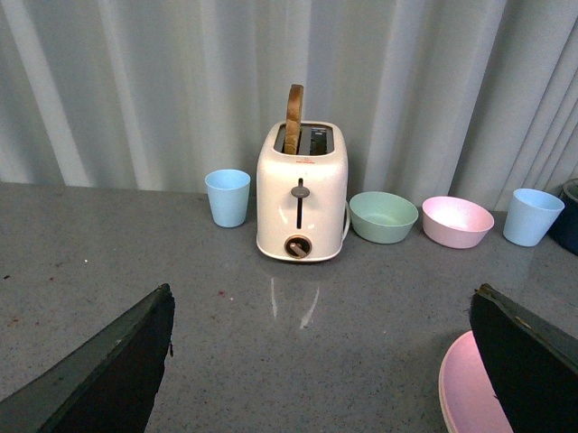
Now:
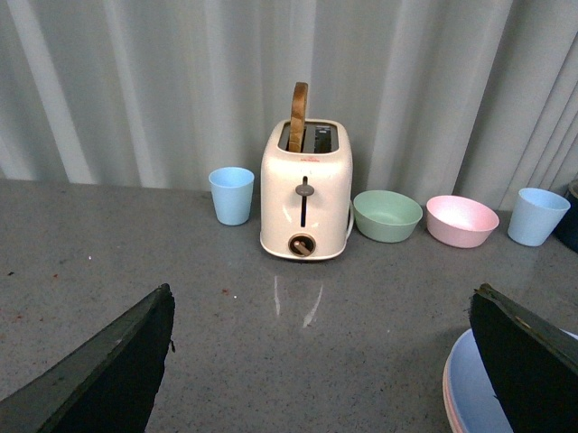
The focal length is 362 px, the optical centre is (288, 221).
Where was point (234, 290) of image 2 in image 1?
[230, 292]
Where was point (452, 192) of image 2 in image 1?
[447, 193]
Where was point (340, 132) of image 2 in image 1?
[336, 133]
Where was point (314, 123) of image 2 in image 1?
[310, 125]
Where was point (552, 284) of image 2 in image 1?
[547, 284]
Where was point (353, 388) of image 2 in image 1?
[349, 389]
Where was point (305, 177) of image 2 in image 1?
[301, 179]
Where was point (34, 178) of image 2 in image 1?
[30, 181]
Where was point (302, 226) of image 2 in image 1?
[299, 228]
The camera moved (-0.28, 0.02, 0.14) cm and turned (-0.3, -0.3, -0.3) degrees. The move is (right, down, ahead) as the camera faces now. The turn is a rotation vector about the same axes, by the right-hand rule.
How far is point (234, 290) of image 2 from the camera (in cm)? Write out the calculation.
In image 1: (230, 292)
Lens distortion: small
Without the rotation = (230, 292) rotated by (0.3, 0.3, 0.3) degrees = (232, 290)
Parallax in x = 232 − 234 = -2 px, too small to triangulate
Depth by eye ≈ 50.2 cm
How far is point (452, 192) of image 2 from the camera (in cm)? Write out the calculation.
In image 1: (447, 193)
Lens distortion: small
Without the rotation = (447, 193) rotated by (0.3, 0.3, 0.3) degrees = (449, 192)
Parallax in x = 449 − 452 = -3 px, too small to triangulate
Depth by eye ≈ 71.7 cm
